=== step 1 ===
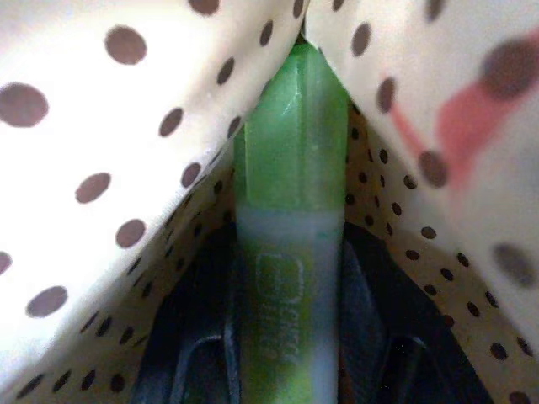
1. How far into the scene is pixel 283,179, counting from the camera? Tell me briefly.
Roughly 7.4 centimeters.
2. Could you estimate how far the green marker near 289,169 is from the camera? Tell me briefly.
Looks like 7.3 centimeters.
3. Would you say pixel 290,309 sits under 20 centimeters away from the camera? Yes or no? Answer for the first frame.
Yes
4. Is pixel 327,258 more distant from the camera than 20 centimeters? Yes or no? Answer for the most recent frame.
No
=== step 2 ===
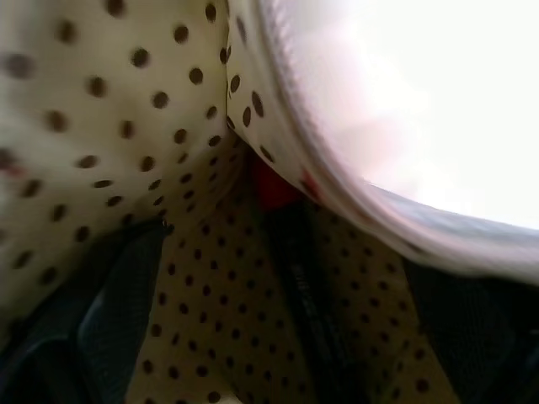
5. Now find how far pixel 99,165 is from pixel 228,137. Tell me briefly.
About 2.6 centimeters.
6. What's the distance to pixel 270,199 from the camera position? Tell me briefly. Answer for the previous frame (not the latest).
Around 7.5 centimeters.
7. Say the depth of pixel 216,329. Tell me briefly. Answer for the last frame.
Roughly 9.8 centimeters from the viewpoint.
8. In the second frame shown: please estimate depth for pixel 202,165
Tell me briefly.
Looks like 7.2 centimeters.
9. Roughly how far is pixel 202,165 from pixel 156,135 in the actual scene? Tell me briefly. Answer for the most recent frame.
About 1.1 centimeters apart.
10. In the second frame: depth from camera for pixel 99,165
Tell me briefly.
Roughly 6.3 centimeters from the viewpoint.
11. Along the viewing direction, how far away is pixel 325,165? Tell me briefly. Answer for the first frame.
Roughly 7.4 centimeters from the viewpoint.
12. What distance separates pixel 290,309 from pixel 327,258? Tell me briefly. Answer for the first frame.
approx 1.5 centimeters
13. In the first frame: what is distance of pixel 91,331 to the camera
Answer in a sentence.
I'd estimate 7.1 centimeters.
